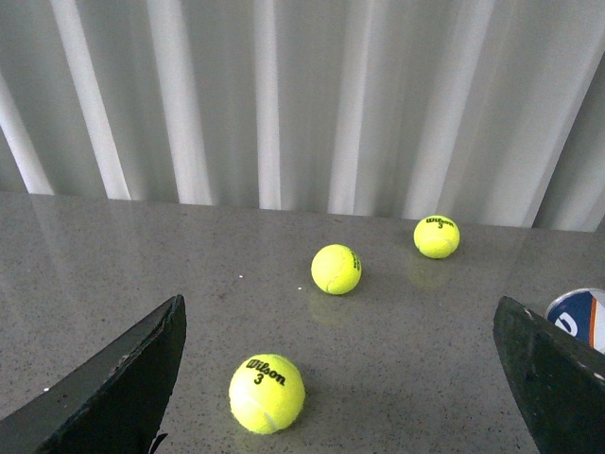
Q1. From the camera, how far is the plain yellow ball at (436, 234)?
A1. approximately 57.9 centimeters

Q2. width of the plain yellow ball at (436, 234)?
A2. approximately 6.8 centimeters

